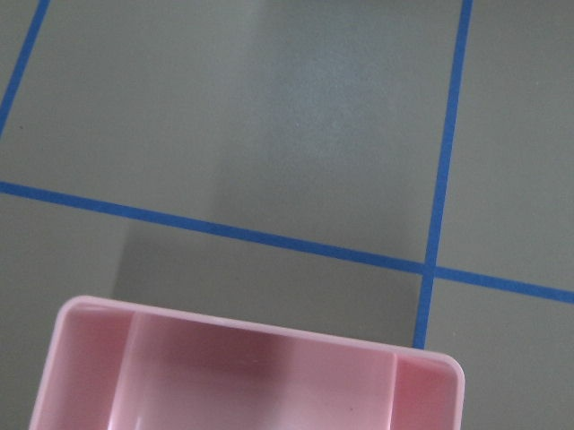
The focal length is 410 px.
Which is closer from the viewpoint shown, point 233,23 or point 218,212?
point 218,212

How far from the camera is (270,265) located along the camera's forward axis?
14.07 inches

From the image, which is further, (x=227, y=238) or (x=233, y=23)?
(x=233, y=23)

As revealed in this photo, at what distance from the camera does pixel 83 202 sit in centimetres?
36.4

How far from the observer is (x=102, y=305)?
9.85 inches

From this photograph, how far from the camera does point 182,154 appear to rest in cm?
37.4

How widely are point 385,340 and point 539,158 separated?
0.219 m

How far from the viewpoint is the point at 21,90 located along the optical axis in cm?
38.2

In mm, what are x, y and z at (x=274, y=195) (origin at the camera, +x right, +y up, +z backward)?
(-12, 16, -368)

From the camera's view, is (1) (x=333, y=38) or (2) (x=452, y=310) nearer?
(2) (x=452, y=310)

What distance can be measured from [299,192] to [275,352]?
0.138m

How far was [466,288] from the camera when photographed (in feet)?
1.171

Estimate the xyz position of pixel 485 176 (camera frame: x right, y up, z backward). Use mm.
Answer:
(179, 33, -375)

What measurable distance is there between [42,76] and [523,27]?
1.513ft

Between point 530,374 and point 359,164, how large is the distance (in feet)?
0.750

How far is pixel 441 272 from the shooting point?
1.178 feet

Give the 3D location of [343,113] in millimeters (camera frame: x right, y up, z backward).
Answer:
(52, 93, -383)

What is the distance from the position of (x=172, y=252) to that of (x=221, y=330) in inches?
3.09

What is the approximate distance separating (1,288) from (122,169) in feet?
0.464

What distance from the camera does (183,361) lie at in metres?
0.338

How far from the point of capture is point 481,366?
0.345m
